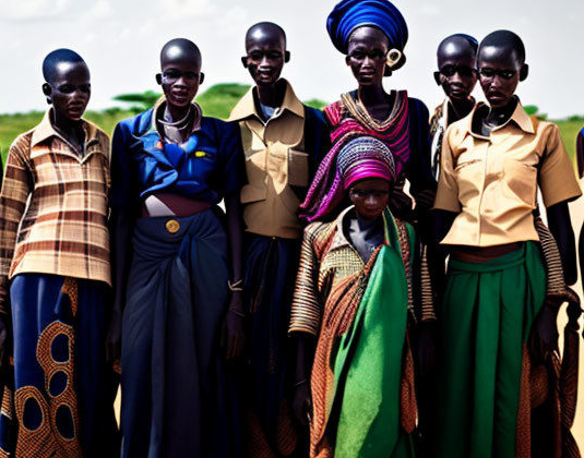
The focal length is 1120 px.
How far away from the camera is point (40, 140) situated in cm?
554

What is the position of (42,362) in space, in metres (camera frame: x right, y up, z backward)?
(-1.20, -0.64, -5.44)

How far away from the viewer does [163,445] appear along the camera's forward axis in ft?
18.0

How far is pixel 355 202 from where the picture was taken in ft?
17.4

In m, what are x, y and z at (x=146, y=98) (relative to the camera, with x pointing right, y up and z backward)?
(-4.36, 3.92, -33.95)

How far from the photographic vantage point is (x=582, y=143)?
572 cm

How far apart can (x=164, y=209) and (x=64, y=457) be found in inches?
51.0

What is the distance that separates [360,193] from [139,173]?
113 cm

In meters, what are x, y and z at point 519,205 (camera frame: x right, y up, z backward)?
(1.09, 0.11, -5.32)

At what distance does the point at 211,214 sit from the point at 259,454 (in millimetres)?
1232

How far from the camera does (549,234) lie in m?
5.44

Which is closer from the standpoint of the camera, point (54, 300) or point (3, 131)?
point (54, 300)

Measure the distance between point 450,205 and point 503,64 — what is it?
0.73 m

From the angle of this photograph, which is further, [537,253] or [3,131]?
[3,131]

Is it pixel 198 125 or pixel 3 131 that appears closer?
pixel 198 125

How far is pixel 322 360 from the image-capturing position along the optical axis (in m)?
5.37

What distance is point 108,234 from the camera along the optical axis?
559cm

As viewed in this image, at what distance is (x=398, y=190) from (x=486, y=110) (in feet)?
1.95

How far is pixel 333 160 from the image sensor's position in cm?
544

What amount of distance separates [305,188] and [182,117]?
0.71 m

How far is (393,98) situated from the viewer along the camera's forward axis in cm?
573
